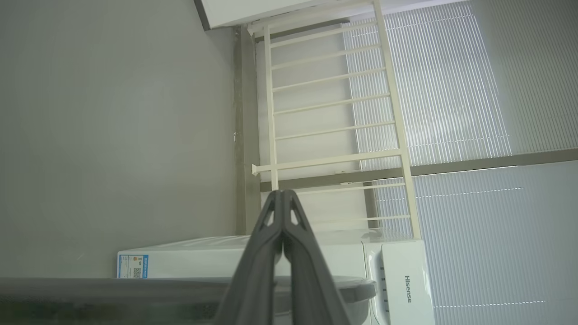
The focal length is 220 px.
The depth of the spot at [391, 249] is 46.7cm.
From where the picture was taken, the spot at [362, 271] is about 46.6cm away.
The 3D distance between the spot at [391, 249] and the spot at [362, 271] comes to 7.7cm.
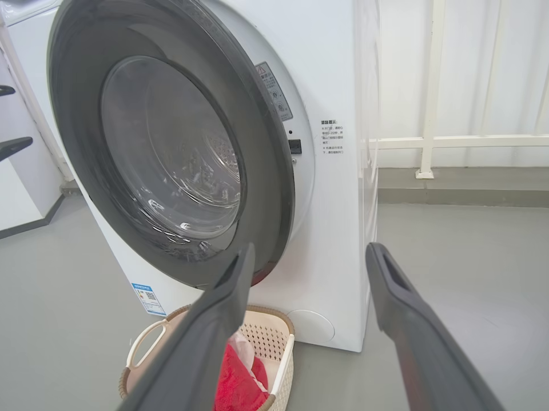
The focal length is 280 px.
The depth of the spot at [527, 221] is 87.9cm.
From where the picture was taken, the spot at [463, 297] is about 66.2cm away.
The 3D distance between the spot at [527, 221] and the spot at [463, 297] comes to 48.5cm.
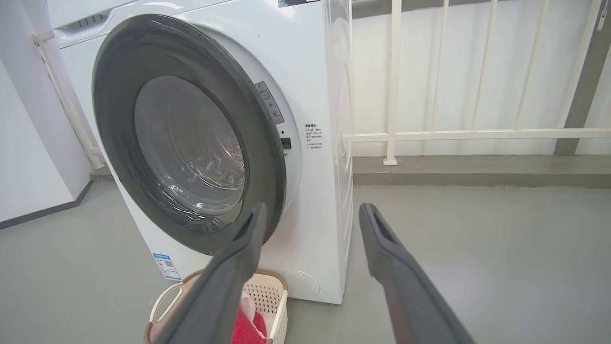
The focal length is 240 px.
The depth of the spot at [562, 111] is 104.7cm.
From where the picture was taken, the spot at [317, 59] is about 37.8cm away.
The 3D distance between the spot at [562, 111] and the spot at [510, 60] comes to 35.3cm.
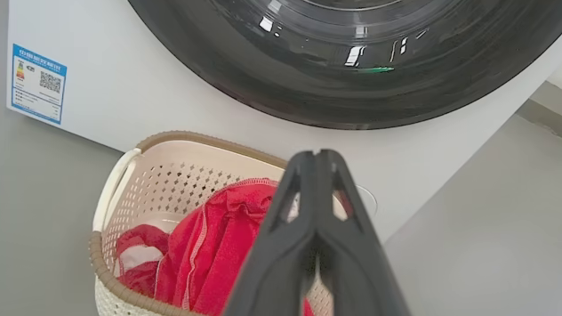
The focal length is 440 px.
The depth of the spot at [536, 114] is 137.8cm.
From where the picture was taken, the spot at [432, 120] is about 52.4cm away.
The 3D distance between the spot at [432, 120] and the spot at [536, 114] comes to 109.4cm.
